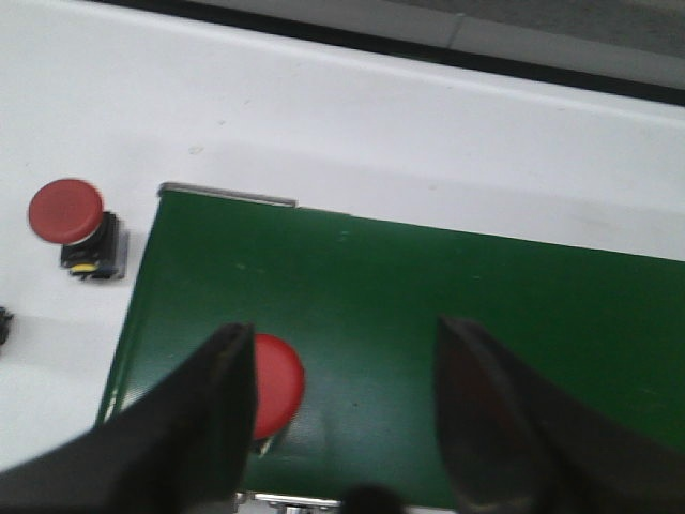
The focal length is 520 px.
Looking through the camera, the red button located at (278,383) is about 218 mm away.
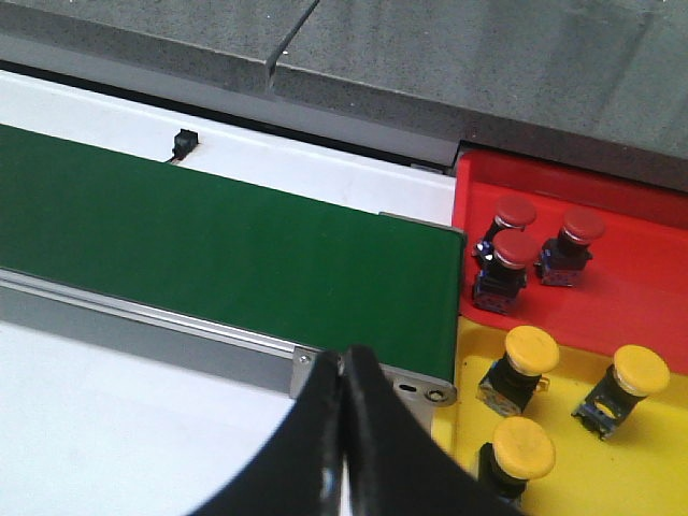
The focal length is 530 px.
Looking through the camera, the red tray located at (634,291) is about 524 mm away.
